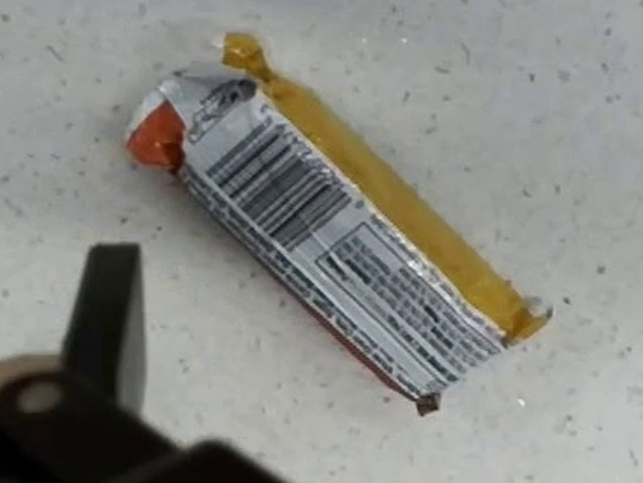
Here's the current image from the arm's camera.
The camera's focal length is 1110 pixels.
Estimate the camera's range to the wrapped bar at pixel (331, 228). No need to be exact. Answer in a sentence.

The z-distance from the camera to the wrapped bar at pixel (331, 228) is 292 mm.

How far do you reckon the wrapped bar at pixel (331, 228) is from the point at (332, 170)? No need to be exact. Answer in a sentence.

The distance from the wrapped bar at pixel (331, 228) to the point at (332, 170) is 16 mm.

What depth does the camera see the point at (422, 342) at? No need to be exact. Answer in a sentence.

The point at (422, 342) lies at roughly 308 mm from the camera.

Q: distance between the point at (422, 342) and the point at (537, 404)? No need to be exact. Answer in a sentence.

The point at (422, 342) and the point at (537, 404) sit about 59 mm from each other.

I'd like to know the distance between the point at (5, 143) and the point at (396, 157). No need to be exact. Answer in a sentence.

The point at (5, 143) and the point at (396, 157) are 112 mm apart.

From the point at (455, 192), how far is the point at (420, 409)? No need to be exact. Answer in a sentence.

The estimated distance from the point at (420, 409) to the point at (455, 192) is 65 mm.

Which of the point at (537, 404) and the point at (332, 170) is at the greater distance from the camera? Answer in a sentence.

Between the point at (537, 404) and the point at (332, 170), the greater distance from the camera belongs to the point at (537, 404).

How far does the camera sit from the point at (420, 409)? No need to be exact. Answer in a sentence.

The distance from the camera to the point at (420, 409) is 329 mm.

